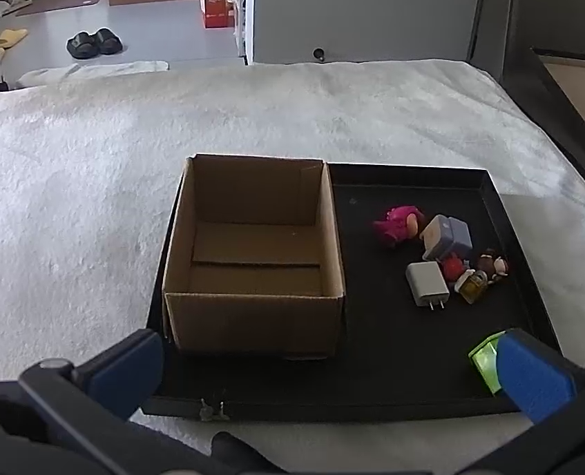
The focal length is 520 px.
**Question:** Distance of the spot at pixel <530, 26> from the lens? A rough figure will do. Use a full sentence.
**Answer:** In camera coordinates, the spot at pixel <530, 26> has a depth of 1.00 meters.

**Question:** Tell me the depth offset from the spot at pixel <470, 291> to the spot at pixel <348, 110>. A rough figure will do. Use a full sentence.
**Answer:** Behind the spot at pixel <470, 291>, at a greater camera distance, sits the spot at pixel <348, 110>, by 0.33 meters.

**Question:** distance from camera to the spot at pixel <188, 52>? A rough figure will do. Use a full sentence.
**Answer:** Looking through the camera, the spot at pixel <188, 52> is about 2.17 meters away.

